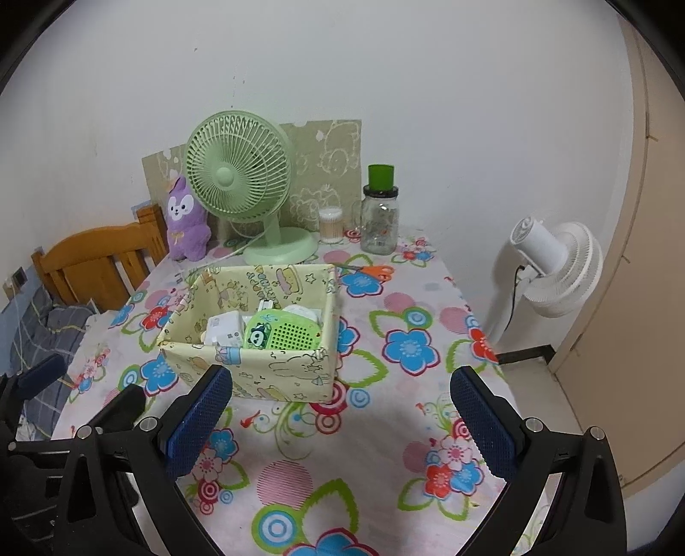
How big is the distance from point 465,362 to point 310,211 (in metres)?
0.509

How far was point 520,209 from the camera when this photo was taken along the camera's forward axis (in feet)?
2.080

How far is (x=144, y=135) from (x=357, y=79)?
0.572 metres

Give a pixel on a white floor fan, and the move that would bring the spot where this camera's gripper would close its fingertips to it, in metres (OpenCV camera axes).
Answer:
(552, 265), offset (0.553, -0.109, 0.393)

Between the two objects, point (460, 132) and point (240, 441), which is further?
point (460, 132)

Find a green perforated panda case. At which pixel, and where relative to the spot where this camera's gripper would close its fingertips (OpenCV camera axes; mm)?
[282, 331], offset (-67, 7, 164)

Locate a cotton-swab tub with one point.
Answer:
(330,225)

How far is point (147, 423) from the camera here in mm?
61

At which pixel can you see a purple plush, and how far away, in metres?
(186,223), 0.542 metres

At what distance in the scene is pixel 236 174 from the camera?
37.6 cm

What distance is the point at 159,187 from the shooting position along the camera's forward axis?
1.870 ft

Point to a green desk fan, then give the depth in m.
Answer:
[243, 180], 0.383 m

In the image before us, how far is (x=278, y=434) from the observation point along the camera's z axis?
10.21 inches

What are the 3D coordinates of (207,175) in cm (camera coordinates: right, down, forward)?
(-22.9, -20.4, 38.0)

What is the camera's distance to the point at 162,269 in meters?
0.569

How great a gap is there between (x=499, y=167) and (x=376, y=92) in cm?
38.4

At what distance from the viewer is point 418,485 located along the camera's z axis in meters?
0.206

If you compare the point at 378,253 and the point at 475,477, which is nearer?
the point at 475,477

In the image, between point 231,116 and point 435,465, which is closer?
point 435,465

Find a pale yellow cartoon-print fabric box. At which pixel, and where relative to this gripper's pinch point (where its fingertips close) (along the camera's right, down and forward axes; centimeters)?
(274, 372), offset (-6.7, 4.2, 12.1)

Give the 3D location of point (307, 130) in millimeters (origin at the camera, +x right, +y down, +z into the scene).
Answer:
(-76, -378, 525)

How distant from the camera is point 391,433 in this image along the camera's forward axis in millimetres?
258

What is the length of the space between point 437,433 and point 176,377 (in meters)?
0.357
